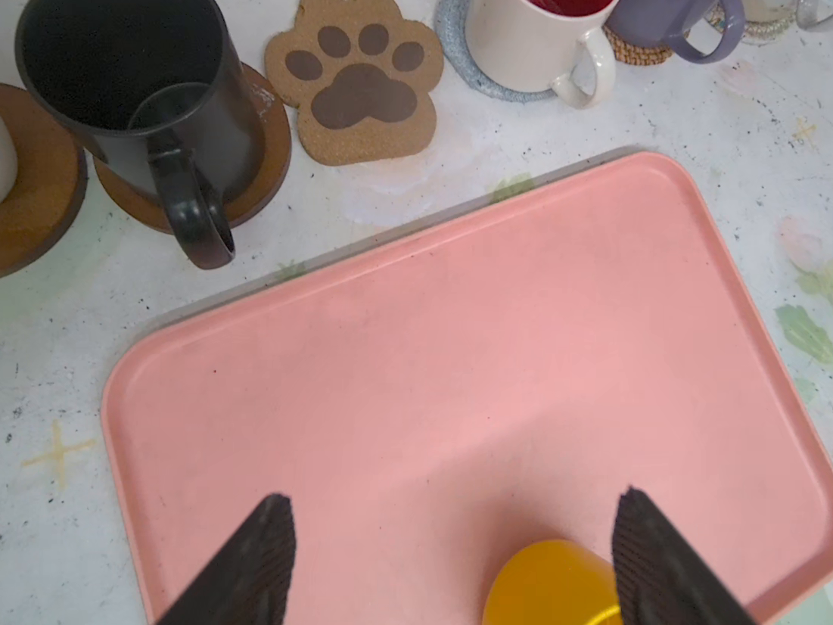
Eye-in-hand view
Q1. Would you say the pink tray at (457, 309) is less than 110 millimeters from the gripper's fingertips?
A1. No.

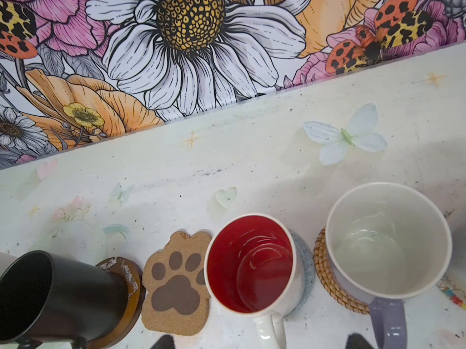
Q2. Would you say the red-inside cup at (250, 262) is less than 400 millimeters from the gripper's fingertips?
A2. Yes.

